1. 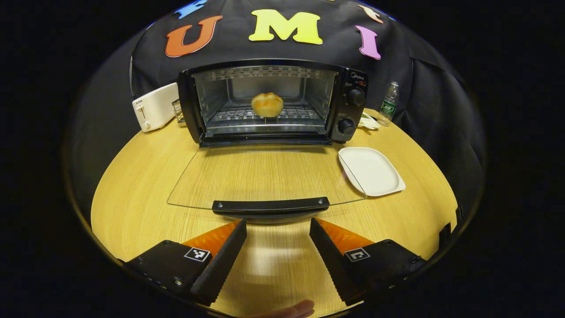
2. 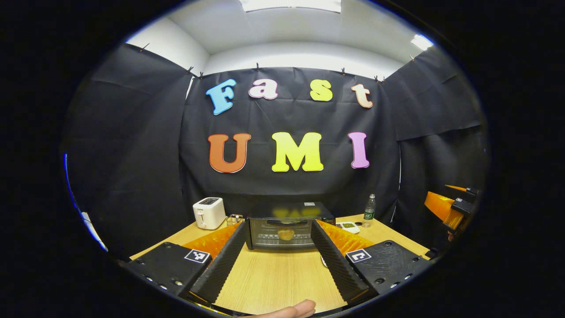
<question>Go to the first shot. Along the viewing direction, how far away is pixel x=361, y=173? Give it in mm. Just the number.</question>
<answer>232</answer>
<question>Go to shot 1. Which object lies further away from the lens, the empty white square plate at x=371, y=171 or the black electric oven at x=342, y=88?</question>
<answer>empty white square plate</answer>
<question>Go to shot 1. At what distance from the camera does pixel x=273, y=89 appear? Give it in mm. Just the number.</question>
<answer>385</answer>
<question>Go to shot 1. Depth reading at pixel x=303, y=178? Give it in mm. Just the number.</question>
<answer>226</answer>
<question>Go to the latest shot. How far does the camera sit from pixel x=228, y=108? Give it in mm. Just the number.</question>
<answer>924</answer>
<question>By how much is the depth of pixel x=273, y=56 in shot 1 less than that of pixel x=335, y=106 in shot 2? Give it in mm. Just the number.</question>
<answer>511</answer>
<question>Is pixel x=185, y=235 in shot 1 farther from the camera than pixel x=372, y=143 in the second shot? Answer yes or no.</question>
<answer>no</answer>
